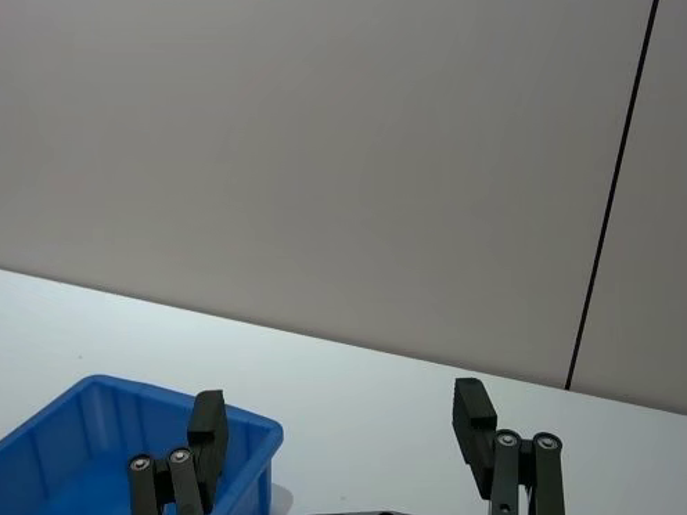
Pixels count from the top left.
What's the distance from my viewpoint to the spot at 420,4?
489 millimetres
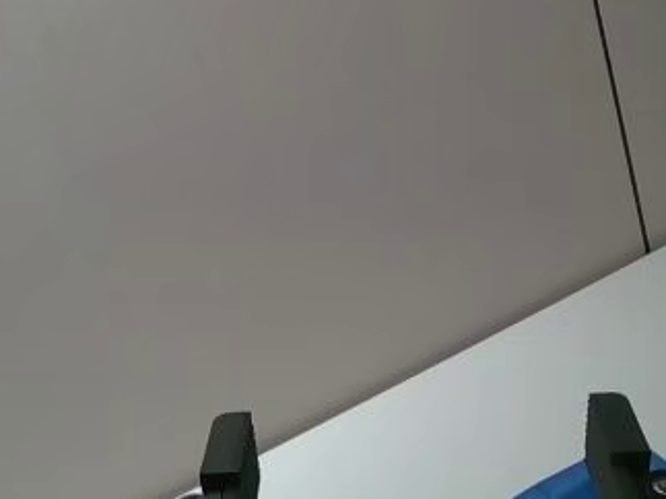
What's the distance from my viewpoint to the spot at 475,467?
504 millimetres
